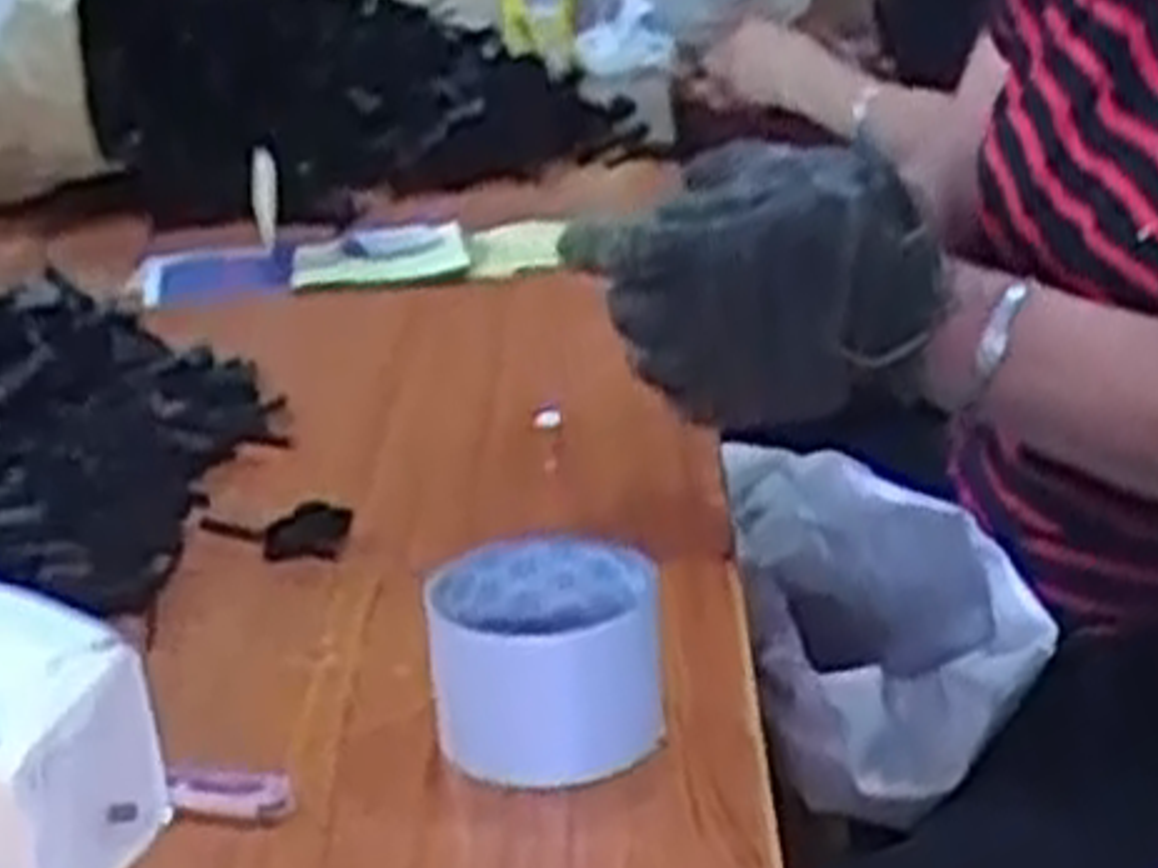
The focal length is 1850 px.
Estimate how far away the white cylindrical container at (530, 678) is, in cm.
69.1
